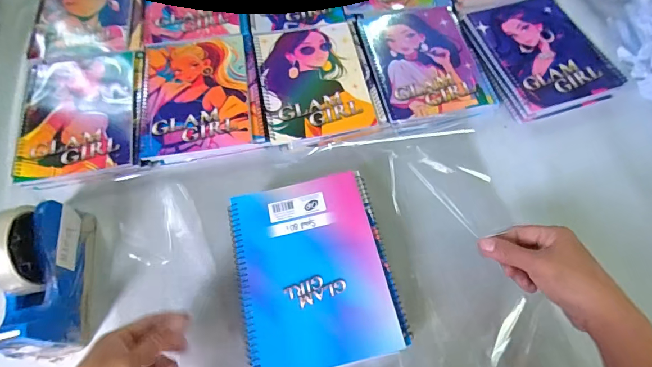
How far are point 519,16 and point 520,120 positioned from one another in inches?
6.95

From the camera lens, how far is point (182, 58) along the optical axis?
22.46 inches

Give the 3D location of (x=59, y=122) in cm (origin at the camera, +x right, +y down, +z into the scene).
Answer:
(-36.3, -8.2, 51.9)

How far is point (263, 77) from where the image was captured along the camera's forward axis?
0.551m

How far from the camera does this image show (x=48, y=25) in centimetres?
59.9

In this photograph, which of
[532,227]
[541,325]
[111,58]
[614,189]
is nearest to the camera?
[532,227]

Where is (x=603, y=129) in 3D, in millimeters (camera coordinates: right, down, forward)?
(388, -76, 533)

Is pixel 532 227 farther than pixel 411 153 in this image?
No

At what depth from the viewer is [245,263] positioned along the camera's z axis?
1.323 feet

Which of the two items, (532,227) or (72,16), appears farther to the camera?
(72,16)

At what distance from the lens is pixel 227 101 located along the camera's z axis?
0.532 m

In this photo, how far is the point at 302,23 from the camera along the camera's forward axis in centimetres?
59.9

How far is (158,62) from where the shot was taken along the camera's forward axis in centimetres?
56.6

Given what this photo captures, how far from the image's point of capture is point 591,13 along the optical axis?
617mm

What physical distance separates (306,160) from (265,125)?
0.244 ft

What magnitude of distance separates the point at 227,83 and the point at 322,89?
0.137m

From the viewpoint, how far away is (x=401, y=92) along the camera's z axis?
0.534 meters

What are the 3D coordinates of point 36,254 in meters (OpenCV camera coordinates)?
(-0.300, 0.073, 0.396)

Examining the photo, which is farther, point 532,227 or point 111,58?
point 111,58

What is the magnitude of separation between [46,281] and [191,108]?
0.267 m

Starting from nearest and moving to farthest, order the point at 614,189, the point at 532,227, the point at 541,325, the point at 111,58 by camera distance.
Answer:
the point at 532,227
the point at 541,325
the point at 614,189
the point at 111,58

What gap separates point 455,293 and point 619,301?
18.5 cm

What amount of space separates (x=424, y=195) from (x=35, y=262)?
446 millimetres
